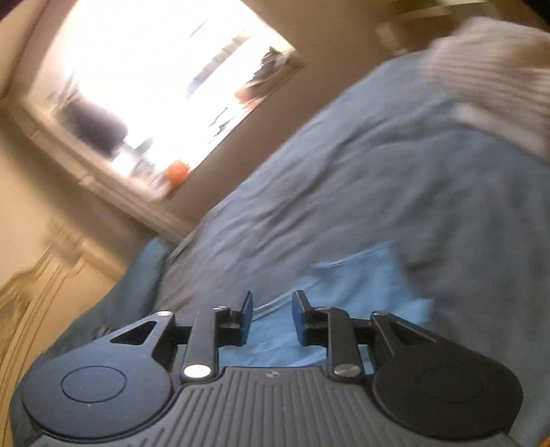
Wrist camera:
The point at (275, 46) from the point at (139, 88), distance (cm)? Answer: 135.6 centimeters
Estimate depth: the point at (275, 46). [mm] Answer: 1532 millimeters
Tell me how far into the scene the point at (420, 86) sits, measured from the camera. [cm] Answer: 49.5 centimeters
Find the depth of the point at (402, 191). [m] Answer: 0.370 meters
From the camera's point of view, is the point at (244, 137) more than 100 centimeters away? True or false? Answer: true
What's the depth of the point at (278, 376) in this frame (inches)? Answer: 2.2 inches
